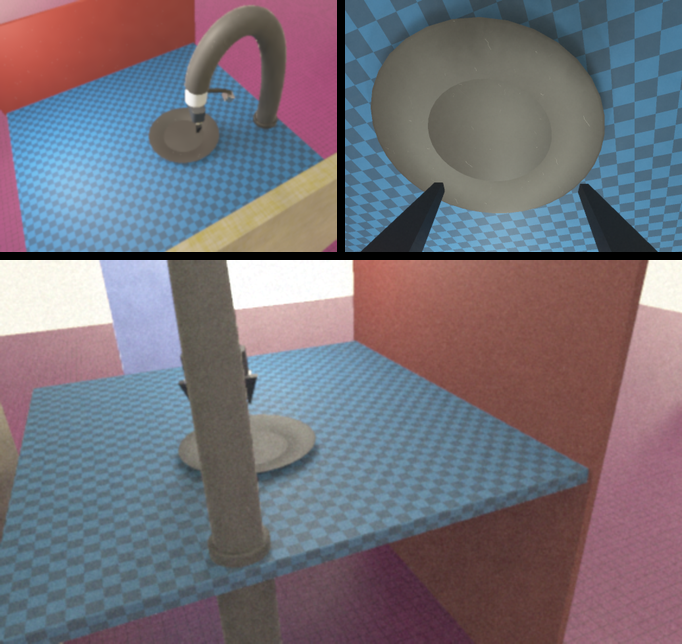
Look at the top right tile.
Q1. If I'm looking through this camera, how far away is the plate located at <488, 114>? Report lengths in inches. Answer in JSON.
A1. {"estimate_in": 8.7}

Q2. The point at <680, 219> or the point at <461, 3>: which one is nearer the camera? Answer in JSON.
A2. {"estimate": "point at <461, 3>"}

Q3. Need the closer of the point at <534, 139> and the point at <396, 44> to the camera. Answer in JSON.
A3. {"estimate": "point at <396, 44>"}

